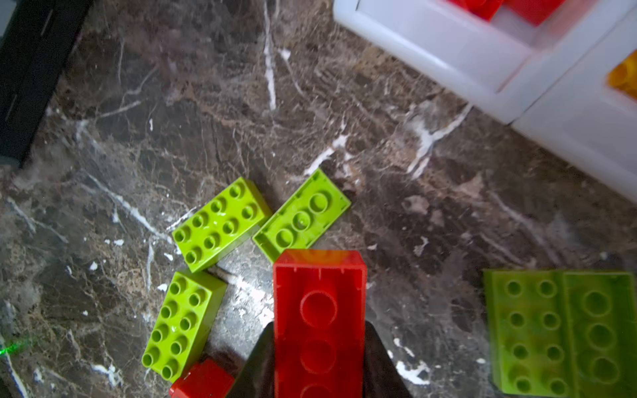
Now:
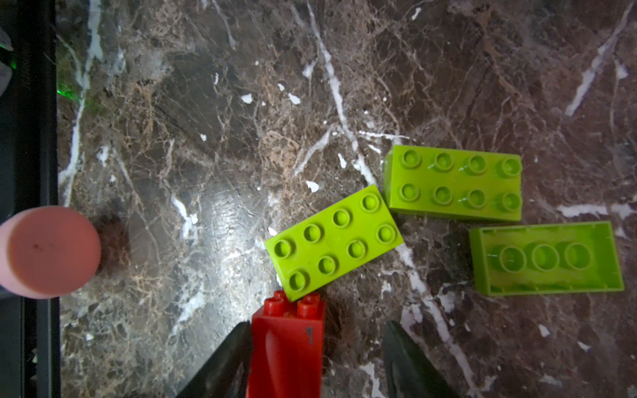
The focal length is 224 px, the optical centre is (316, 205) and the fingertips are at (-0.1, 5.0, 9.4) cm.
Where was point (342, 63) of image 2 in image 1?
[131, 194]
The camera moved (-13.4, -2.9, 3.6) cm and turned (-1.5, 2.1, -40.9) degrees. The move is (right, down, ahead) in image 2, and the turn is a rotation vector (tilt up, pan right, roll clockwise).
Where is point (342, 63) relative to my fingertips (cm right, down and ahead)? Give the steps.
Same point in image 1: (131, 194)
Lens distortion: small
With the camera's turn undone = (131, 194) rotated by (1.5, -2.1, 40.9) degrees = (173, 62)
Disparity in x = 173 - 342 = -169 px
Pixels from centre = 173 - 316 = -143 px
Depth = (focal length · move right - pixels from centre · move ahead) / disparity = (224 · (-13.4) - (-143) · 3.6) / (-169) = (-3001.6 - (-514.8)) / (-169) = -2486.8 / (-169) = 14.7 cm
Right of the camera ≈ 1.7 cm
Down from the camera ≈ -8.8 cm
Offset = (right, down, depth) - fingertips = (1.7, -8.8, 14.7) - (-0.1, 5.0, 9.4) = (1.8, -13.8, 5.3) cm
Between the fingers? no
